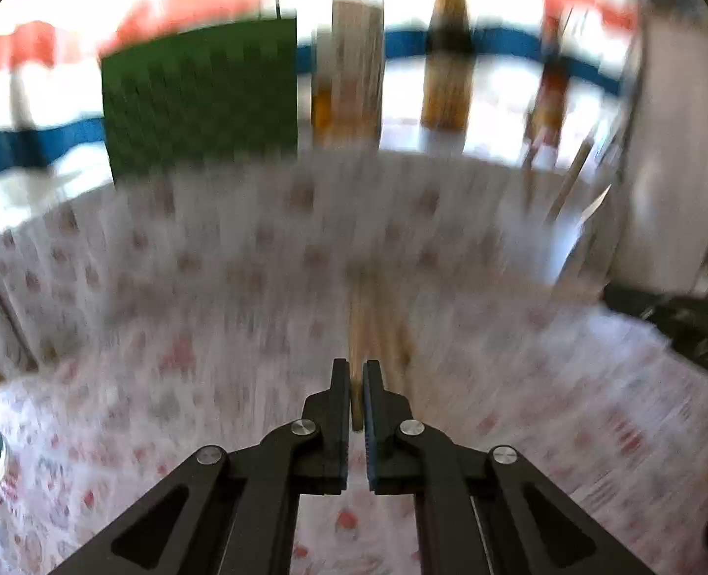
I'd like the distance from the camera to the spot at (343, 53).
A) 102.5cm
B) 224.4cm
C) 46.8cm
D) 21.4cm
D) 21.4cm
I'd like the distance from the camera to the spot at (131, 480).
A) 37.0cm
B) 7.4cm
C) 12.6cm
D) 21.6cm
C) 12.6cm
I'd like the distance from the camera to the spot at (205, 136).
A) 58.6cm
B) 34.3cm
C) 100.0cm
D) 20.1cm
D) 20.1cm
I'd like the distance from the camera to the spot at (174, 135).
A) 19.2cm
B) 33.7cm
A) 19.2cm
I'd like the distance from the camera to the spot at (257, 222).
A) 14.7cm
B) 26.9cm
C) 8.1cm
B) 26.9cm
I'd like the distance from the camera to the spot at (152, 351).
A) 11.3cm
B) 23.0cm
B) 23.0cm
